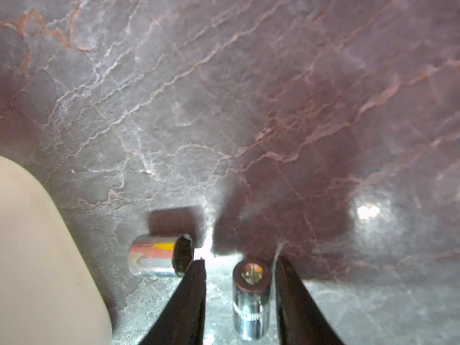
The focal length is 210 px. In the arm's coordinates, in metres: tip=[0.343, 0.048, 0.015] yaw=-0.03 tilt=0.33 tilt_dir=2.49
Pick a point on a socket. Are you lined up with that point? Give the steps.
Socket: pixel (251, 297)
Spot straight below the gripper: (238, 273)
Gap right in the image ~ 0.008 m
Gap up in the image ~ -0.002 m
Image right, in the arm's axes = (cos(yaw), sin(yaw)) = (cos(-0.03), sin(-0.03)) = (1.000, -0.030)
Image up, in the arm's axes = (-sin(yaw), cos(yaw)) = (0.030, 1.000)
Move = gap right * image right + gap up * image up = 0.008 * (1.000, -0.030) + (-0.002) * (0.030, 1.000) = (0.008, -0.002) m
New position = tip + move = (0.343, 0.048) + (0.008, -0.002) = (0.351, 0.046) m
Length of the move = sqrt(0.008**2 + (-0.002)**2) = 0.008 m
Lined up (within 0.02 m)? 0.008 < 0.02, so yes
